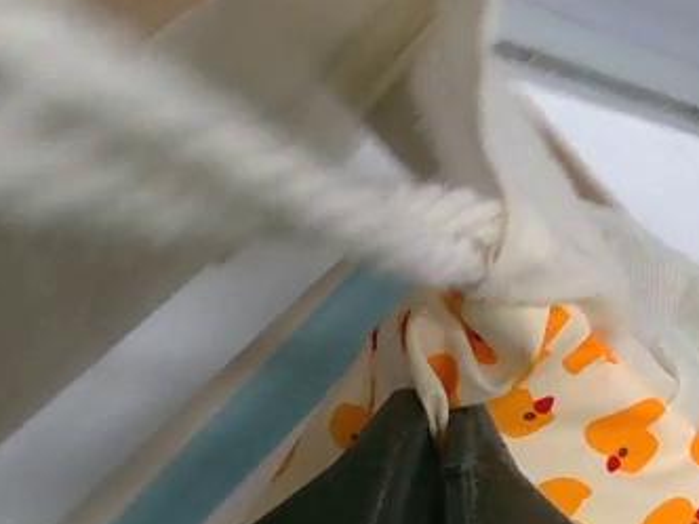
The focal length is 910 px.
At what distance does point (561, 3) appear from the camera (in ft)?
1.302

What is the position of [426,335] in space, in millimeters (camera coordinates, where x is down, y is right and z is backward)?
(12, 13, -152)

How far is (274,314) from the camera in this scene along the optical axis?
33.8cm

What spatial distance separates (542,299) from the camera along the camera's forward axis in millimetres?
151

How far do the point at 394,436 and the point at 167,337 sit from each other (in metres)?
0.222

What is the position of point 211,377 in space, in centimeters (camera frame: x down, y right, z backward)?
(4.1, -4.7, -32.8)

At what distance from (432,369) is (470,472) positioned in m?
0.046

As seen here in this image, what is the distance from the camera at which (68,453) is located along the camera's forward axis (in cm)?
31.3

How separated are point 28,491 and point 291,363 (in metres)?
0.095

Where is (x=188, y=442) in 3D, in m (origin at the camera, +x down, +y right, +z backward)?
(0.062, -0.054, -0.320)

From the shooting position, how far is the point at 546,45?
401 mm

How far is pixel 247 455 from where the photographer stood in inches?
12.63

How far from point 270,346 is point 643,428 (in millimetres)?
193

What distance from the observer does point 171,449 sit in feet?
1.047

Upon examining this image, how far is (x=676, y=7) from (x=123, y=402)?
0.908 feet

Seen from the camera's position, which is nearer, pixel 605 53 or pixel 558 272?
pixel 558 272

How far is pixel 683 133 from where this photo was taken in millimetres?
403

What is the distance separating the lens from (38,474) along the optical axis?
0.310 m

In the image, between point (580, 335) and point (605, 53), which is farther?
point (605, 53)
